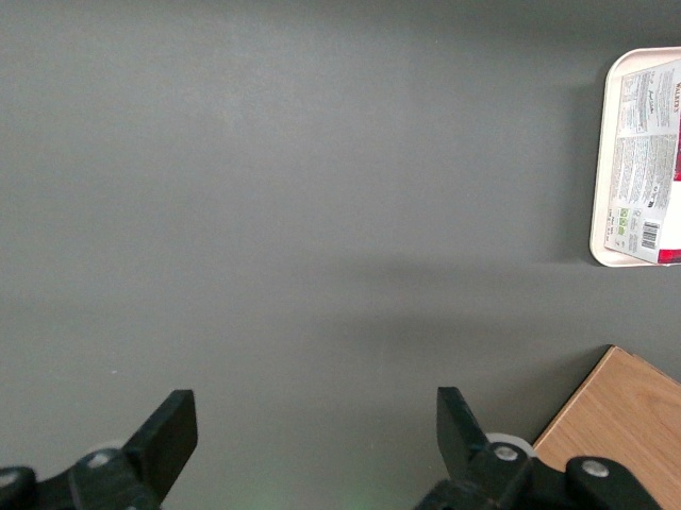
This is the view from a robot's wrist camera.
### Could you estimate how far the spot at pixel <603, 71> is from the camera, in centimetres?
roughly 49.6 cm

### how far is it the spot at pixel <162, 315> to the spot at pixel <211, 260>
[centimetres]
roughly 10.6 cm

### What depth does the camera see the spot at pixel <162, 315> at, in centimetres?
roughly 56.4 cm

### What's the distance between the spot at pixel <147, 218> and the spot at pixel <171, 224>, in centimetres?
roughly 3.2 cm

